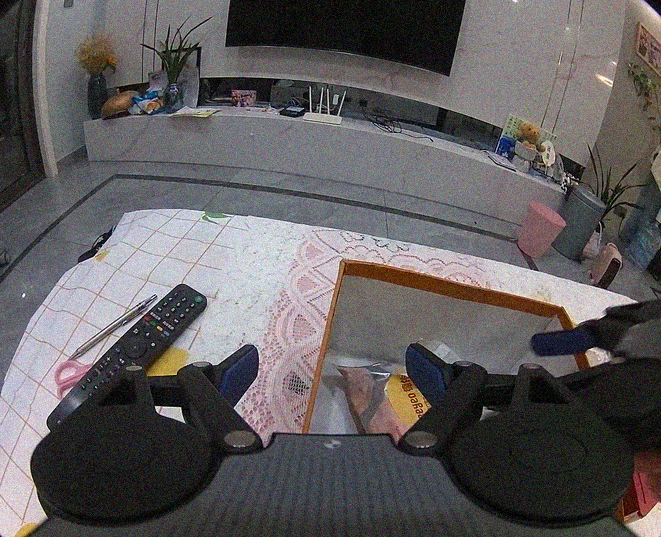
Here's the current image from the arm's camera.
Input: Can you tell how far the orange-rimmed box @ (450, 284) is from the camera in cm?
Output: ~23 centimeters.
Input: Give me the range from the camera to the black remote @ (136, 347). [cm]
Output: ~25 centimeters.
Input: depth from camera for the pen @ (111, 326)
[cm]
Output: ~27 centimeters.
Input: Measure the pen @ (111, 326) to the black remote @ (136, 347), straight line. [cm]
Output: ~6 centimeters.
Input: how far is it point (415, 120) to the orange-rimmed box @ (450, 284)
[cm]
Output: ~166 centimeters.
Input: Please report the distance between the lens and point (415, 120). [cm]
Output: ~157 centimeters.
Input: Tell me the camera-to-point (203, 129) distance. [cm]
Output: ~144 centimeters.
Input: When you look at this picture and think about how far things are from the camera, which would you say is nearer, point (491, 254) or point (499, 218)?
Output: Point (491, 254).
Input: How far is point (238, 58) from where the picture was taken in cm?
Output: ~139 centimeters.
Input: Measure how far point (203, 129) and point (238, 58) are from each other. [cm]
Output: ~47 centimeters.
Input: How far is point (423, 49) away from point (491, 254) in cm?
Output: ~107 centimeters.
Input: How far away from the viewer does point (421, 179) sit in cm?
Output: ~152 centimeters.
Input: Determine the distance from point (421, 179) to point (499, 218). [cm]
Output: ~54 centimeters.
